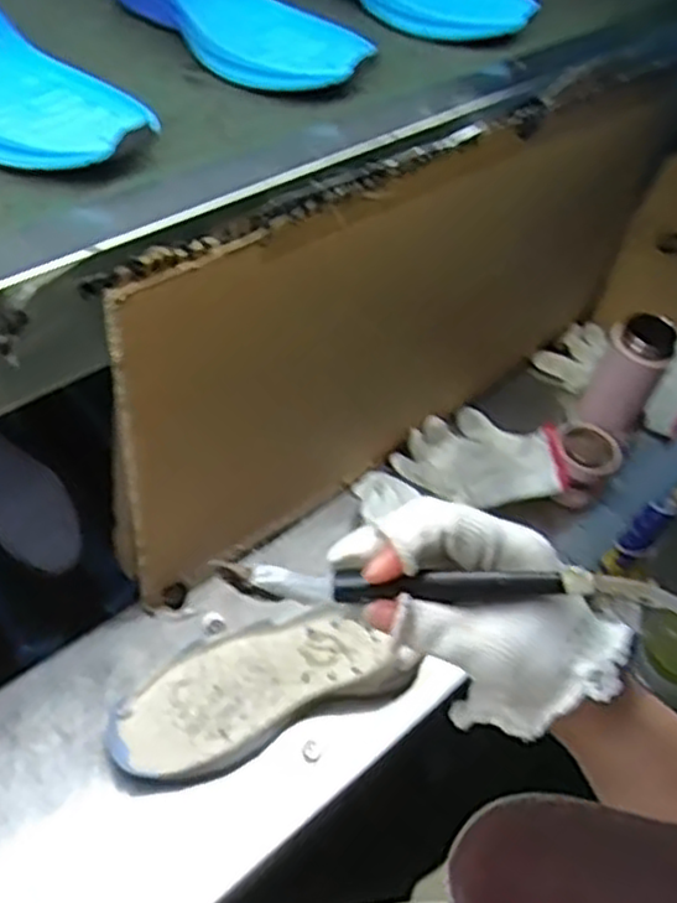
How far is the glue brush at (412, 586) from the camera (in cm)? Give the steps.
Opposite edges: (225, 581), (593, 591)
Actual size across the view ≈ 16.5 cm
Size in the image = √((593 - 225)² + (591 - 581)²) = 368 px
Focal length ≈ 840 px
Distance = focal length × actual size / size in the image = 840 × 16.5 / 368 = 37.7 cm
